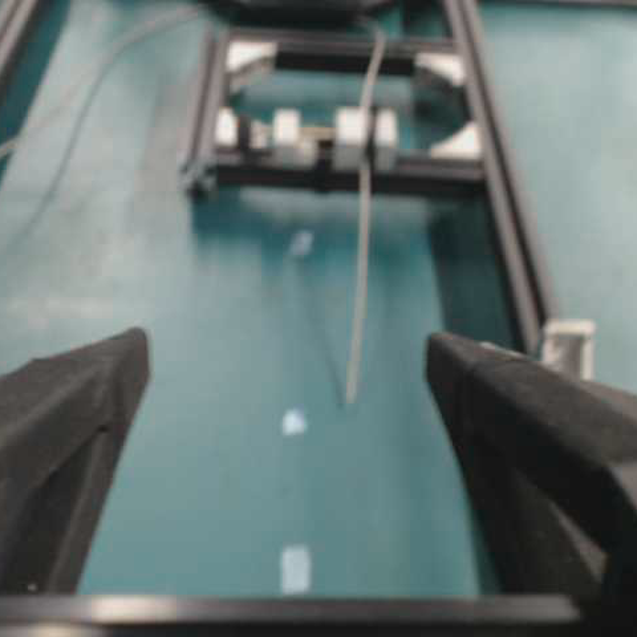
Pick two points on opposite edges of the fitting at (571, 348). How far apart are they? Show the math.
Physical size: about 2.3 cm
Opposite edges: (539, 347), (593, 349)
Apparent size = sqrt((593 - 539)^2 + (349 - 347)^2) = 54 px
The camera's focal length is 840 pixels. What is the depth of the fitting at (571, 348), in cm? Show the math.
Depth = focal length * physical size / apparent size = 840 * 2.3 / 54 = 35.8 cm
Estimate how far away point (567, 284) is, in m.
0.452
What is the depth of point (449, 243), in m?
0.470
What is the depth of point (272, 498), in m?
0.352
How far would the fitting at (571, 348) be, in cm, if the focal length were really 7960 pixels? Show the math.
Depth = focal length * physical size / apparent size = 7960 * 2.3 / 54 = 339.0 cm
